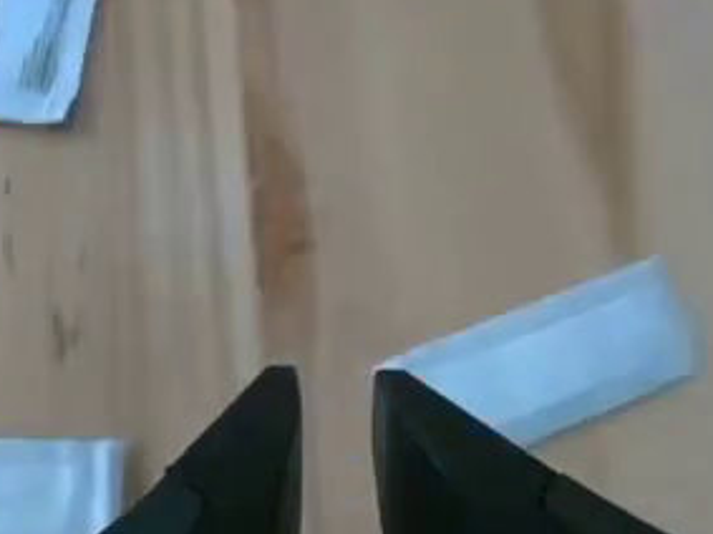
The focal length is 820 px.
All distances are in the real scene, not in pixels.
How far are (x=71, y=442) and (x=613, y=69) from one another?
0.198m

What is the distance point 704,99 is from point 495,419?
0.128 metres

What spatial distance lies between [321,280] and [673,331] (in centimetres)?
10.4

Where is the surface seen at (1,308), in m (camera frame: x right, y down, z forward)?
(-0.092, 0.011, 0.204)

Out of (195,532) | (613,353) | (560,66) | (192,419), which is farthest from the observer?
(560,66)

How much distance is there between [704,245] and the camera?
0.256 meters

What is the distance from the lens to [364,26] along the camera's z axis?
0.252m

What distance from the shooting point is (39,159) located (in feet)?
0.712

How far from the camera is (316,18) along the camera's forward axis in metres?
0.249

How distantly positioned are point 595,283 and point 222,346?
0.359 ft

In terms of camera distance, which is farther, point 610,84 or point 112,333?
point 610,84

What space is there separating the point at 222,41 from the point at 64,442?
0.123 m

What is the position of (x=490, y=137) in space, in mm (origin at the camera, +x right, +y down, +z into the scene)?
(39, -39, 251)

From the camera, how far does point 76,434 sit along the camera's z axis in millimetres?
199

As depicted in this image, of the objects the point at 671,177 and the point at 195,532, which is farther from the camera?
the point at 671,177

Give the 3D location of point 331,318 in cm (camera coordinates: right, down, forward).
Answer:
(-0.7, 1.4, 22.3)

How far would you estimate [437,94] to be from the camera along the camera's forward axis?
0.251 metres

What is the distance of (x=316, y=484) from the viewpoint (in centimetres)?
21.0

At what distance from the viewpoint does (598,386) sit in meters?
0.235

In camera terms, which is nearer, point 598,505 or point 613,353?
point 598,505

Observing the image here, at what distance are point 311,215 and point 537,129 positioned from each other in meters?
0.077

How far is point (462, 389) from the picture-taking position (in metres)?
0.226

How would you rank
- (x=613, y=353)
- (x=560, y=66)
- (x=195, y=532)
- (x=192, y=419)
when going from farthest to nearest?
(x=560, y=66)
(x=613, y=353)
(x=192, y=419)
(x=195, y=532)
